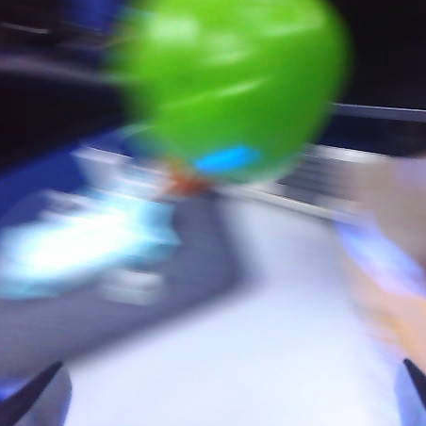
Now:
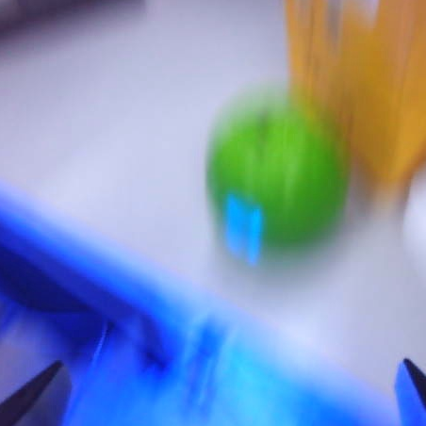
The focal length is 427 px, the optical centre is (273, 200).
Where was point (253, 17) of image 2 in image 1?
[336, 327]
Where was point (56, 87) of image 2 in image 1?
[171, 405]
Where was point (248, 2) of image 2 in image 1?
[332, 305]
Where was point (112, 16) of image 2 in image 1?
[218, 312]
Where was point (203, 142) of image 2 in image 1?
out of view
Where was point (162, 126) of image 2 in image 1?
out of view
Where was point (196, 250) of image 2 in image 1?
out of view
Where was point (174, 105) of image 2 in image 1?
out of view
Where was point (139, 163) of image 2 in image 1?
out of view
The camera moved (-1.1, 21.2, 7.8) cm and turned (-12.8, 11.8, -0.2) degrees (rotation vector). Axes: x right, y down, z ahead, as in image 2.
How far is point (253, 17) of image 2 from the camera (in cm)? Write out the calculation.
Same point in image 1: (336, 327)
Lens distortion: small
Without the rotation = (336, 327) rotated by (12.8, -11.8, 0.2) degrees = (246, 227)
Parallax in y = 227 - 17 = 210 px
Pixels from centre = 227 - 200 = 27 px
Depth = (focal length * move down - pixels from centre * move ahead) / parallax = (427 * 21.2 - 27 * 7.8) / 210 = (9052.4 - 210.6) / 210 = 8841.8 / 210 = 42.1 cm
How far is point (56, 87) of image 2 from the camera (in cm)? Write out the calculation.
Same point in image 1: (171, 405)
Lens distortion: small
Without the rotation = (171, 405) rotated by (12.8, -11.8, 0.2) degrees = (83, 307)
Parallax in y = 307 - 87 = 220 px
Pixels from centre = 307 - 200 = 107 px
Depth = (focal length * move down - pixels from centre * move ahead) / parallax = (427 * 21.2 - 107 * 7.8) / 220 = (9052.4 - 834.6) / 220 = 8217.8 / 220 = 37.4 cm
